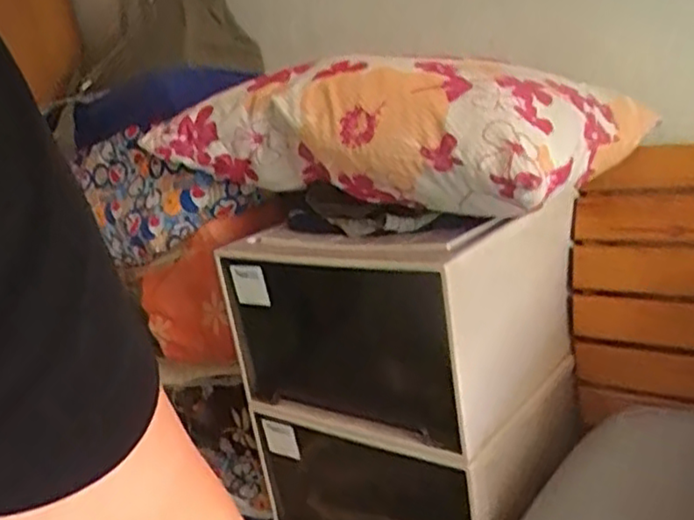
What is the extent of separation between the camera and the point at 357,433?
1.03 meters

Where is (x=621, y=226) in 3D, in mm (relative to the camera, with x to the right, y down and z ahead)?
(438, -54, 1102)

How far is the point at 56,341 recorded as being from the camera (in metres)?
0.25

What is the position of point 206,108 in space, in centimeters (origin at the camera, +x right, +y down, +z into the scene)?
(-21.4, -23.1, 105.2)

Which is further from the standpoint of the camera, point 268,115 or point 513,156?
point 268,115

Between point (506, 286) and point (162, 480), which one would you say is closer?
point (162, 480)

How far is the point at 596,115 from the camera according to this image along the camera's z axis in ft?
3.03

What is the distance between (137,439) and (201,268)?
1.05 metres

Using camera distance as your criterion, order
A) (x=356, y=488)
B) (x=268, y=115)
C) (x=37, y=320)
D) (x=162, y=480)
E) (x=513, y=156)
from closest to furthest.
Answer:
(x=37, y=320)
(x=162, y=480)
(x=513, y=156)
(x=268, y=115)
(x=356, y=488)

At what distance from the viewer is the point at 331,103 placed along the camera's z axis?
35.86 inches

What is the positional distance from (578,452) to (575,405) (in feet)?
0.32

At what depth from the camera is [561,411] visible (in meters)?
1.27

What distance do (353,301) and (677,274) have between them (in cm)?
52.7

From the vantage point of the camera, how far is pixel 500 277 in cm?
125.4

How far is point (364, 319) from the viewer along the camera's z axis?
0.99m

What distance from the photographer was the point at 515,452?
4.363 ft

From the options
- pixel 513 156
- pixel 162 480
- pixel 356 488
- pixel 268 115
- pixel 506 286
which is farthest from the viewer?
pixel 506 286

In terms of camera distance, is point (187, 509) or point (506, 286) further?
point (506, 286)

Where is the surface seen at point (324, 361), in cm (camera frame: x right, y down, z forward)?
(-3.4, 15.2, 103.9)

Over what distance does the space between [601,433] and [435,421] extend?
1.217 feet

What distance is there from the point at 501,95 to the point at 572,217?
33.8cm

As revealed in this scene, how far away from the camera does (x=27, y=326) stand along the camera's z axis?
237mm

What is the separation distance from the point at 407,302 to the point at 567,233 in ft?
1.15
